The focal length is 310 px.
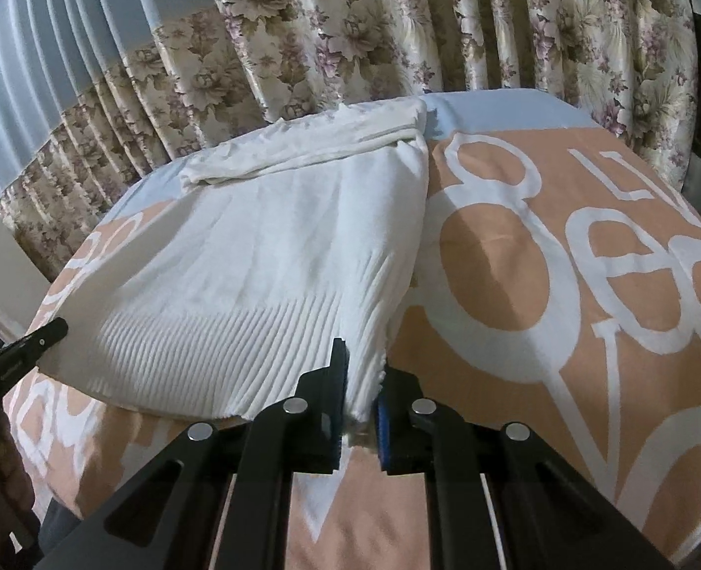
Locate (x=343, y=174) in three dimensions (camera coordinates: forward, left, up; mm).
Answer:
(307, 8, 116)

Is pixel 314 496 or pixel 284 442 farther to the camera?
pixel 314 496

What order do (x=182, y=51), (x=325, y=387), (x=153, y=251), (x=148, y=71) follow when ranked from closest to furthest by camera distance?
(x=325, y=387) < (x=153, y=251) < (x=182, y=51) < (x=148, y=71)

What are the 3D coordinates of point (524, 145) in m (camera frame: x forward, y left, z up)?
(0.296, -0.209, 0.166)

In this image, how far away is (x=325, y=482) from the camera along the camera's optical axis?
0.432ft

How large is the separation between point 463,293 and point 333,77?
0.665m

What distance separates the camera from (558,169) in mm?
251

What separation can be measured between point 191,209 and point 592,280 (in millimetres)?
445

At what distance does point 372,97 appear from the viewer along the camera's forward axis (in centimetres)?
69.4

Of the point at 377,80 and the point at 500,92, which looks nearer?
the point at 500,92

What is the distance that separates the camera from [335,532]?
11.2 cm

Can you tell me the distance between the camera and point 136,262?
280mm

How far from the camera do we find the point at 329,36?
0.526 m

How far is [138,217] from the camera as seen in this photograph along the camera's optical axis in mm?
474

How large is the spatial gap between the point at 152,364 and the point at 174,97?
0.954 metres

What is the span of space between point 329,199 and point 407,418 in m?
0.229

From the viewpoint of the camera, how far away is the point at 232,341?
7.23 inches

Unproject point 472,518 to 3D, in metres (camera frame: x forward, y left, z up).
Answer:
(0.042, -0.023, -0.045)

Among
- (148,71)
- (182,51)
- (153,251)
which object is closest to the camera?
(153,251)

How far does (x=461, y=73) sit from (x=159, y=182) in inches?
30.66

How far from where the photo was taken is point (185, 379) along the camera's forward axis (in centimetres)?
17.0

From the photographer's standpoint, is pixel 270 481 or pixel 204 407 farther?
pixel 204 407

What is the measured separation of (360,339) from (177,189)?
0.539 m
